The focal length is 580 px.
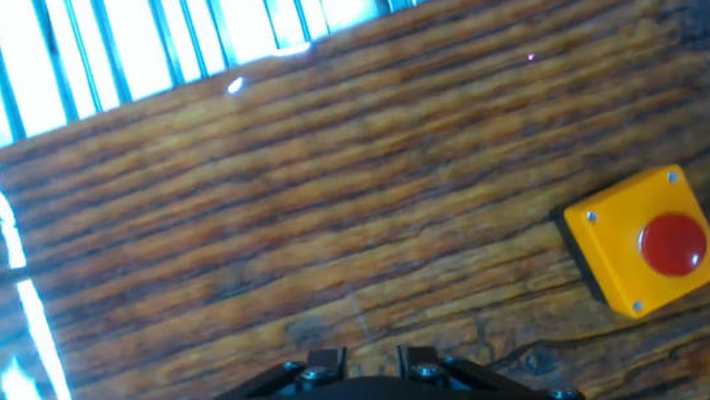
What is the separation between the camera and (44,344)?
432 mm

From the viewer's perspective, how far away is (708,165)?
42.9 cm

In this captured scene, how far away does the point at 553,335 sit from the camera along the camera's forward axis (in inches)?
16.96

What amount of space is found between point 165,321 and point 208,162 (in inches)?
4.64

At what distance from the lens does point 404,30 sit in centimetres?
42.8

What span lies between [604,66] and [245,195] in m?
0.281

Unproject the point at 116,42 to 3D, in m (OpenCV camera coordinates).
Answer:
(-0.171, -0.113, 0.430)

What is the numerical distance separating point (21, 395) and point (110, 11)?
28.1 cm

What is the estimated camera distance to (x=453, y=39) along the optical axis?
16.85 inches

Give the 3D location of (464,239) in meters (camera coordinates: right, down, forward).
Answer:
(0.081, 0.029, 0.430)

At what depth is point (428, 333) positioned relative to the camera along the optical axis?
431 millimetres

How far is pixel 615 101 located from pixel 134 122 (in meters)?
0.352

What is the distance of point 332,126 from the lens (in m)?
0.429

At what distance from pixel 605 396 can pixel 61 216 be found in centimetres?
41.7

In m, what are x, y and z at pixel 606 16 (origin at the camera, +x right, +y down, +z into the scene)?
(0.187, -0.136, 0.427)

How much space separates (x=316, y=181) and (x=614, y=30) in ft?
0.813

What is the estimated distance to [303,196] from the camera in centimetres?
43.0

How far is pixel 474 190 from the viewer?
16.92 inches
